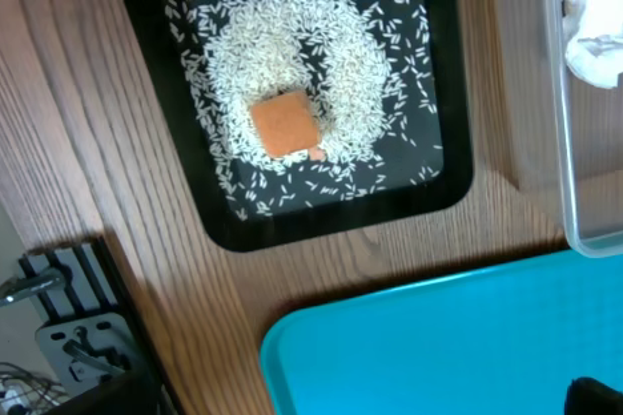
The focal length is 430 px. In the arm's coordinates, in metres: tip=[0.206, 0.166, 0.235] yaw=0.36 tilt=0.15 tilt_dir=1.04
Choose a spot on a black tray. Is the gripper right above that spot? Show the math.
Black tray: pixel (390, 205)
Spot straight below the gripper: (323, 170)
Gap right in the picture ≈ 0.049 m
Gap up in the picture ≈ -0.026 m
Picture right, in the arm's axes = (cos(yaw), sin(yaw)) = (cos(0.36), sin(0.36)) = (0.936, 0.352)
Picture up, in the arm's axes = (-sin(yaw), cos(yaw)) = (-0.352, 0.936)
Move = gap right × picture right + gap up × picture up = 0.049 × (0.936, 0.352) + (-0.026) × (-0.352, 0.936) = (0.055, -0.007) m
New position = tip + move = (0.206, 0.166) + (0.055, -0.007) = (0.261, 0.159) m
Distance to move = √(0.055² + (-0.007)²) = 0.055 m
Lined up (within 0.02 m)? 0.055 ≥ 0.02, so no
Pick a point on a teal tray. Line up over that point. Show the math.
Teal tray: pixel (419, 371)
Spot straight below the gripper: (323, 170)
Gap right in the picture ≈ 0.082 m
Gap up in the picture ≈ -0.187 m
Picture right, in the arm's axes = (cos(yaw), sin(yaw)) = (cos(0.36), sin(0.36)) = (0.936, 0.352)
Picture up, in the arm's axes = (-sin(yaw), cos(yaw)) = (-0.352, 0.936)
Move = gap right × picture right + gap up × picture up = 0.082 × (0.936, 0.352) + (-0.187) × (-0.352, 0.936) = (0.143, -0.146) m
New position = tip + move = (0.206, 0.166) + (0.143, -0.146) = (0.349, 0.020) m
Distance to move = √(0.143² + (-0.146)²) = 0.204 m
Lined up to begin with (within 0.02 m)? 0.204 ≥ 0.02, so no
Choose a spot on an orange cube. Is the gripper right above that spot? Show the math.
Orange cube: pixel (284, 120)
Spot straight below the gripper: (323, 170)
Gap right in the picture ≈ -0.026 m
Gap up in the picture ≈ 0.039 m
Picture right, in the arm's axes = (cos(yaw), sin(yaw)) = (cos(0.36), sin(0.36)) = (0.936, 0.352)
Picture up, in the arm's axes = (-sin(yaw), cos(yaw)) = (-0.352, 0.936)
Move = gap right × picture right + gap up × picture up = -0.026 × (0.936, 0.352) + 0.039 × (-0.352, 0.936) = (-0.038, 0.027) m
New position = tip + move = (0.206, 0.166) + (-0.038, 0.027) = (0.168, 0.193) m
Distance to move = √((-0.038)² + 0.027²) = 0.047 m
Lined up (within 0.02 m)? 0.047 ≥ 0.02, so no
